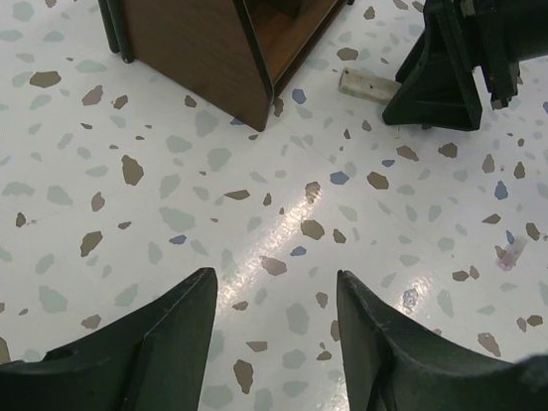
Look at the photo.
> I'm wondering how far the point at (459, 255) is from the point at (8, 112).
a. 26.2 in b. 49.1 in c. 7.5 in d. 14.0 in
d
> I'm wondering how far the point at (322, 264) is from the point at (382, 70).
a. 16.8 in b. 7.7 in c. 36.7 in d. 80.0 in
b
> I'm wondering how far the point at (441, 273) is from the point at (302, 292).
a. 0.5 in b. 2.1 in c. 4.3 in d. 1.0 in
c
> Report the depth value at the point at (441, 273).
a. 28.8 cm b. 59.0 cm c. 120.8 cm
a
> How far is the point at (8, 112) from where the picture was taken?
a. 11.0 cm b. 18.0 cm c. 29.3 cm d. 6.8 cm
c
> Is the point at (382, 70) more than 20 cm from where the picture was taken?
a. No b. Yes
b
